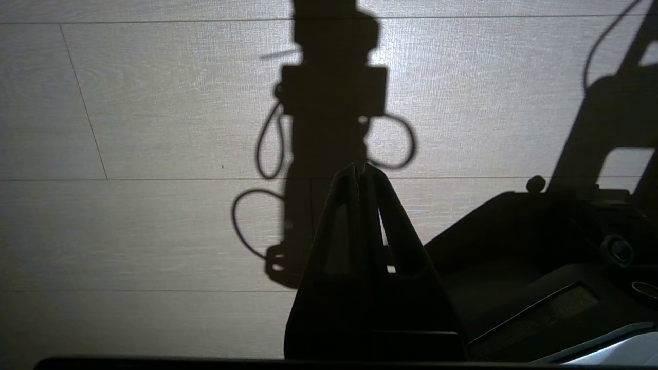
Of the two, the surface at (x=367, y=41) and the surface at (x=203, y=180), the farther is the surface at (x=203, y=180).
The surface at (x=367, y=149) has a depth from the camera of 0.443m.
Looking through the camera, the surface at (x=616, y=240) is about 0.312m away.
The camera is separated from the surface at (x=557, y=57) by 0.395m.
As the crow flies, the surface at (x=616, y=240) to the surface at (x=91, y=182) is 0.629m.
The range from the camera to the surface at (x=91, y=182) is 0.469m.
From where the picture was taken, the surface at (x=474, y=63) is about 0.399m away.
